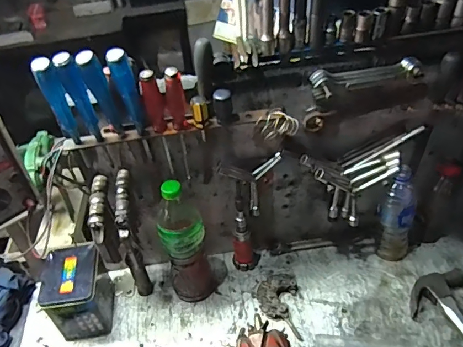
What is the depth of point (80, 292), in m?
0.746
